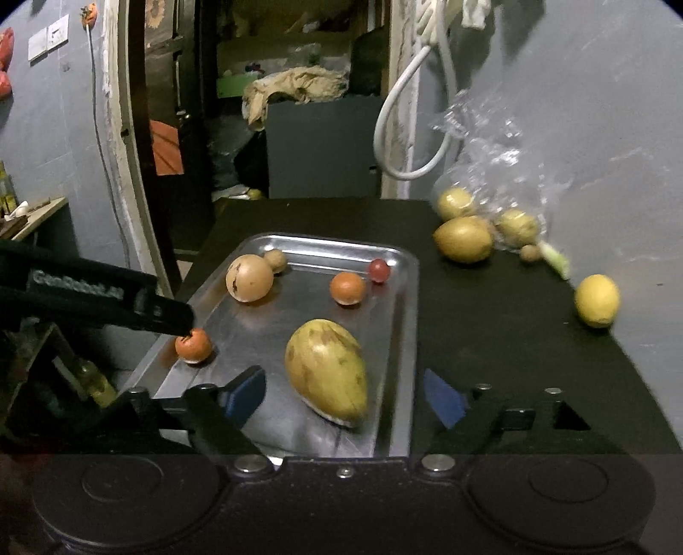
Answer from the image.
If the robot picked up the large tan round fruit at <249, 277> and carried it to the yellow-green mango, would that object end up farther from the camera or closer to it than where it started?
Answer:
closer
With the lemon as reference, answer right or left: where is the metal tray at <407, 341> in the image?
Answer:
left
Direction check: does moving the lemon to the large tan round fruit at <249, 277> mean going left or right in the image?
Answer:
left
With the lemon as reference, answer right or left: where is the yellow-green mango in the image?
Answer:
left
